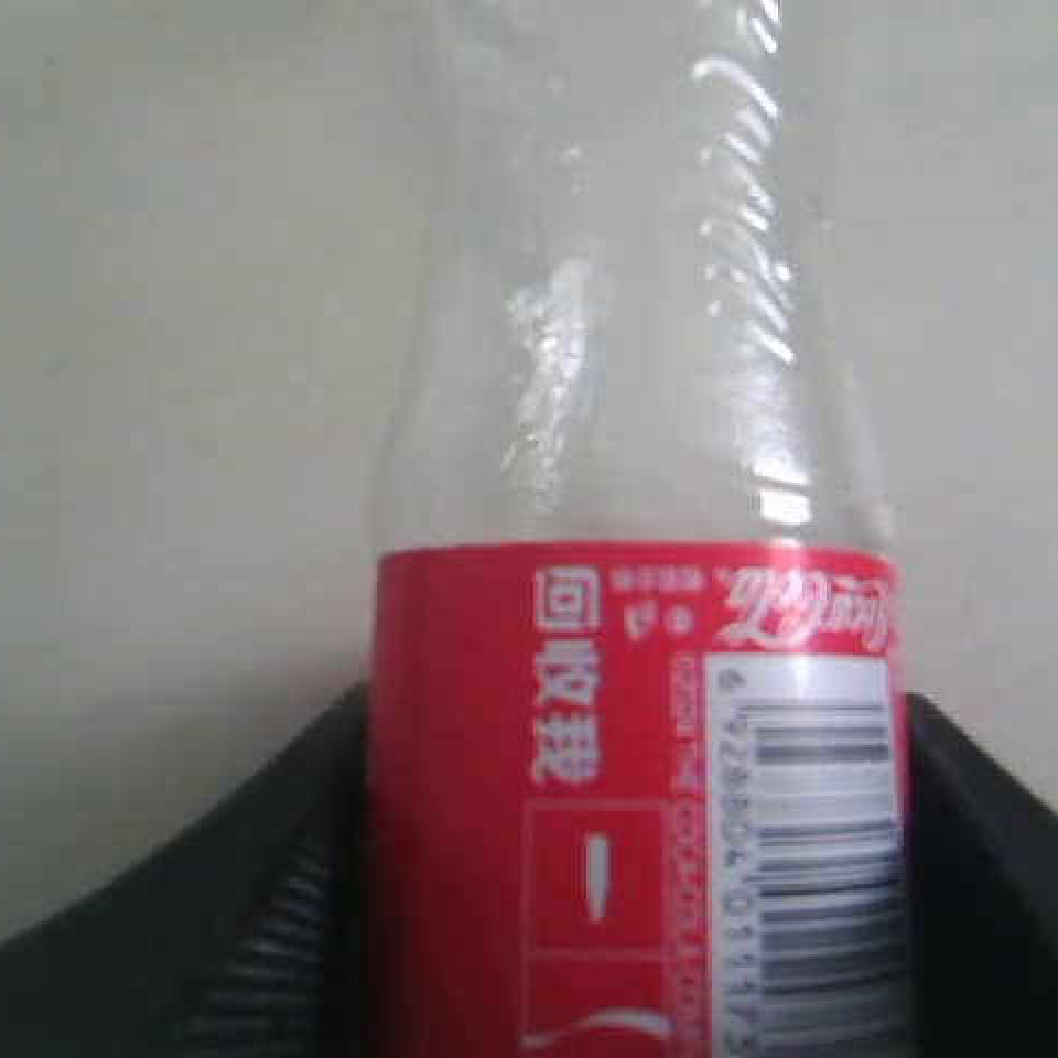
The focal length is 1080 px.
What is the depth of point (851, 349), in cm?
18.1
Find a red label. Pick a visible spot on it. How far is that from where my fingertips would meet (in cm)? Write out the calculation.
Where the fingertips would meet: at (652, 769), depth ≈ 12.0 cm
Red label: at (638, 743), depth ≈ 8.2 cm
Forward = object depth - fingertip depth = 8.2 - 12.0 = -3.8 cm
Right of the fingertips ≈ -0.2 cm
Down from the fingertips ≈ -1.2 cm
Distance = sqrt(forward^2 + right^2 + down^2) = sqrt((-3.8)^2 + (-0.2)^2 + (-1.2)^2) = 4.0 cm
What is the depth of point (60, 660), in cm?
15.1
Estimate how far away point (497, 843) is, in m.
0.082
